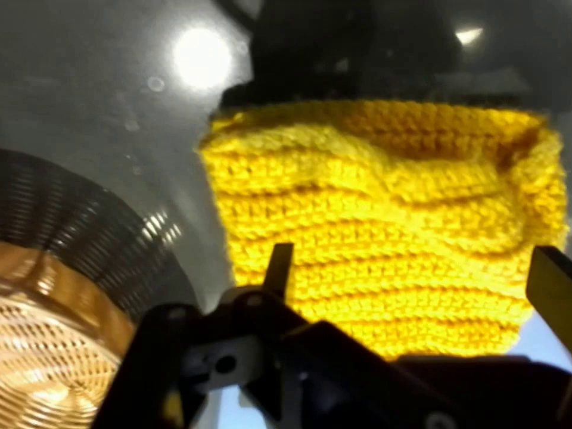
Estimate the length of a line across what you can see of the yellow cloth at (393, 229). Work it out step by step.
Actual span ≈ 15.2 cm
Endpoints: (226, 229), (565, 229)
Span in pixels = 565 - 226 = 339 px
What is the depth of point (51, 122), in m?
0.181
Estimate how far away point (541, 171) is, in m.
0.183
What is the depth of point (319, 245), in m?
0.201
